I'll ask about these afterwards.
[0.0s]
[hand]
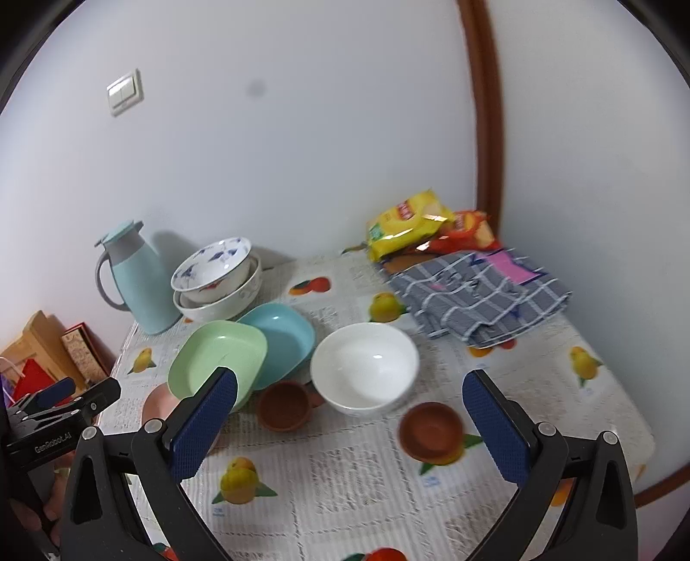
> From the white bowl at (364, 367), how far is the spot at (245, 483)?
22 cm
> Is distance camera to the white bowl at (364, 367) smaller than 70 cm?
yes
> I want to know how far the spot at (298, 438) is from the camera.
28 cm
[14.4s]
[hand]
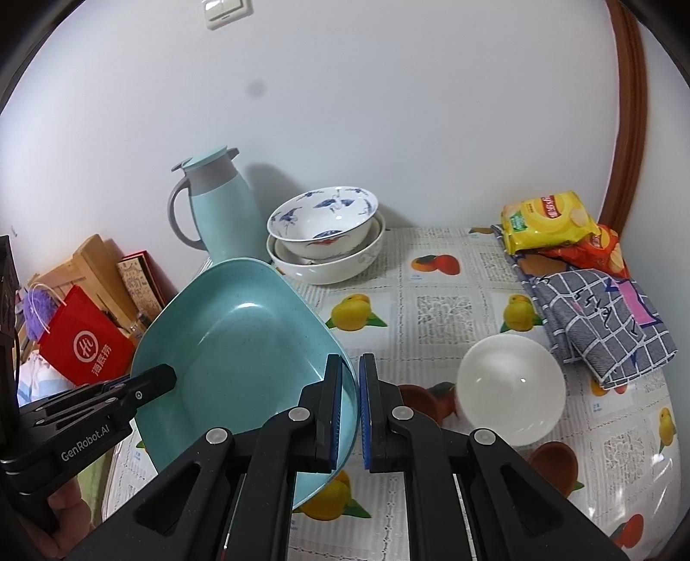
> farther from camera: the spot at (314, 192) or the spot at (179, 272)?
the spot at (179, 272)
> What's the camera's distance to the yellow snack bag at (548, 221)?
34 cm
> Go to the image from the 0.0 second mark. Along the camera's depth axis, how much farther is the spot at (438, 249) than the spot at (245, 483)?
28 cm
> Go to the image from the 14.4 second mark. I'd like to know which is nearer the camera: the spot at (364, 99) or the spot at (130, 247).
the spot at (364, 99)
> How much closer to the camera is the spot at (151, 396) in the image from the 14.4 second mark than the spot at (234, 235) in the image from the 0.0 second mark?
43 cm
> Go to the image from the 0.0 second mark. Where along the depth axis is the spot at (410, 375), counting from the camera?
27 cm
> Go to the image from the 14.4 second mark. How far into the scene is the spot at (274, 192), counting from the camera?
49 cm
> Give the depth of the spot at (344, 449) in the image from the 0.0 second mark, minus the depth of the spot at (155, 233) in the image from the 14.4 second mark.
-31 cm
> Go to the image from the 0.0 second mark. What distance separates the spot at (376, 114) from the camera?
48 cm
